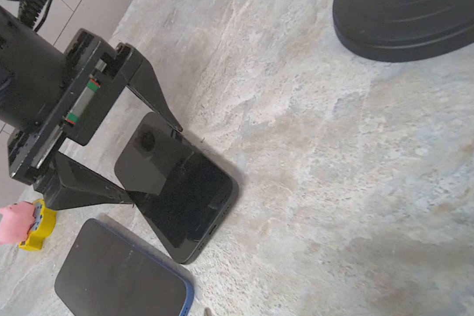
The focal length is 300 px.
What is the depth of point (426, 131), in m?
0.17
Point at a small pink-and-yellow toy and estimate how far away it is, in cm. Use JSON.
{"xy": [26, 225], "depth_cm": 33.2}
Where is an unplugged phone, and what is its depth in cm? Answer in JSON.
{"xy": [184, 194], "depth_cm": 23.8}
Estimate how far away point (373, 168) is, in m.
0.17
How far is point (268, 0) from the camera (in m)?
0.29
